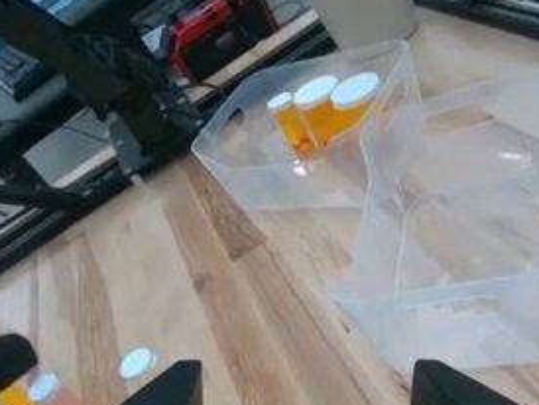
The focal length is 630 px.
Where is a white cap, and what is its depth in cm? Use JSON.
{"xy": [355, 91], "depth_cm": 56.1}
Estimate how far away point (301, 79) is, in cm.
66.3
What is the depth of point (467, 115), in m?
0.576
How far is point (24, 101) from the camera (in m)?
1.218
